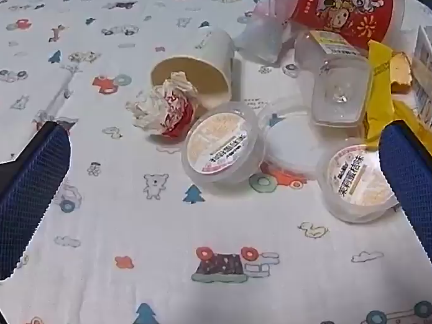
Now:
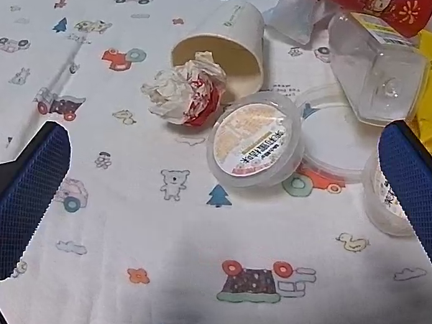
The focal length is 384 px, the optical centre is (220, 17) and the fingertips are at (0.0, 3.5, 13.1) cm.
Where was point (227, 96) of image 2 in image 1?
[200, 109]
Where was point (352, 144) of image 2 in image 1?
[315, 146]
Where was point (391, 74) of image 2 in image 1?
[341, 82]
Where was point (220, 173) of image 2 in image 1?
[193, 173]
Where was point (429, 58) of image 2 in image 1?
[375, 65]
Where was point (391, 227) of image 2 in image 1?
[349, 215]
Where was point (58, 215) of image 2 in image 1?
[56, 215]
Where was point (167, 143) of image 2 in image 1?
[149, 152]
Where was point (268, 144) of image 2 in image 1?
[232, 145]
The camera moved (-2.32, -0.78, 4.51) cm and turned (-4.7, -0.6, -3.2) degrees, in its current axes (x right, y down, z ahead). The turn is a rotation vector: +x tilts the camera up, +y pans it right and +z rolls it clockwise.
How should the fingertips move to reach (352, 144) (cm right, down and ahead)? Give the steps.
In image 1: (315, 146)
Lens distortion: too large to triangulate
Depth ≈ 27.4 cm
Right of the camera ≈ 10.2 cm
Down from the camera ≈ 9.9 cm
Offset = (right, down, depth) − fingertips = (10.2, 9.9, 27.4) − (0.0, 3.5, 13.1) = (10.2, 6.4, 14.3) cm
If I closed now, would that point be between the fingertips? no
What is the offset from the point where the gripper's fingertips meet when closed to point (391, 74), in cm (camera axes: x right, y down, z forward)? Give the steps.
In image 1: (341, 82)
Lens distortion: too large to triangulate
Depth ≈ 23.3 cm
Right of the camera ≈ 11.3 cm
Down from the camera ≈ 3.8 cm
Offset = (right, down, depth) − fingertips = (11.3, 3.8, 23.3) − (0.0, 3.5, 13.1) = (11.3, 0.3, 10.2) cm
If I closed now, would that point be between the fingertips? no
